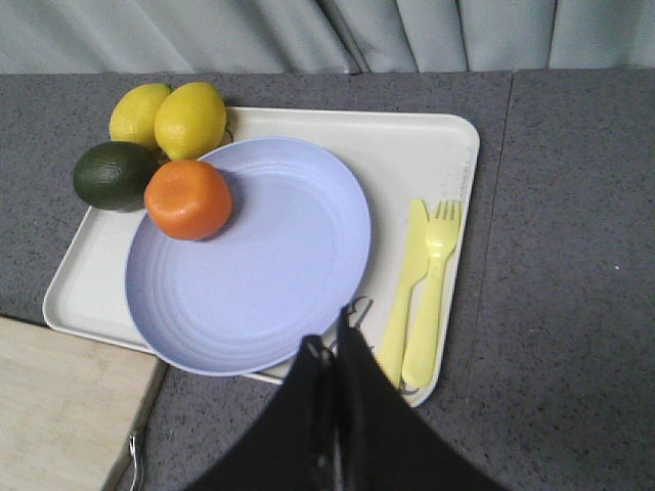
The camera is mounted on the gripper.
Q1. In terms of distance to the camera, which is greater: the surface at (379, 443) or the surface at (213, 422)?
A1. The surface at (213, 422)

Q2. In terms of distance to the camera, which is greater: the surface at (19, 215) or the surface at (561, 189)?
A2. The surface at (19, 215)

Q3. In terms of distance to the camera, which is greater: the surface at (88, 408) or the surface at (258, 440)?
A3. The surface at (88, 408)

Q4. How far do you reckon the surface at (88, 408) is from the surface at (258, 440)? Use centimetres.
A4. 40.5 cm

Q5. For this image, determine the depth of the surface at (610, 470). Use centimetres.
A5. 31.8 cm

Q6. I'm wondering how far the surface at (19, 215) is from the surface at (561, 189). Use centimetres.
A6. 55.2 cm

Q7. Please estimate how far the surface at (379, 443) lies from the surface at (213, 422). Use centimetres.
A7. 36.2 cm

